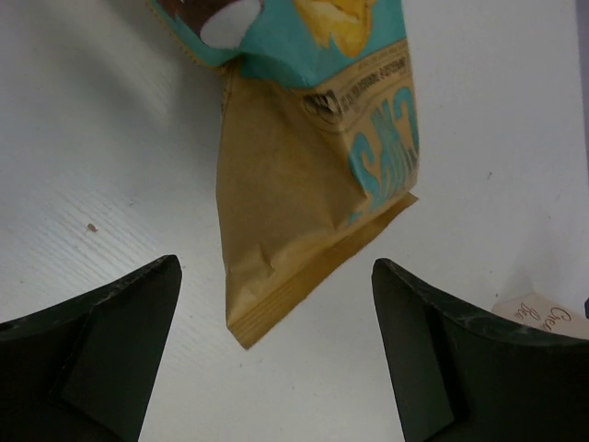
farther from viewpoint the yellow-orange chip bag near (313, 175) vs pixel (469, 237) = pixel (469, 237)
more distant of pixel (200, 412) / pixel (386, 44) = pixel (200, 412)
pixel (359, 49) range from camera = 6.8 in
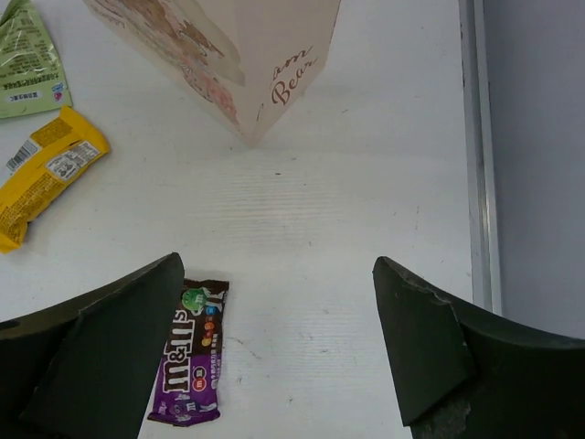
farther from viewpoint pixel (446, 240) vs pixel (415, 333) = pixel (446, 240)
more distant of pixel (248, 47) / pixel (222, 289) = pixel (222, 289)
the purple candy bar near (192, 361) range from camera = 12.4 in
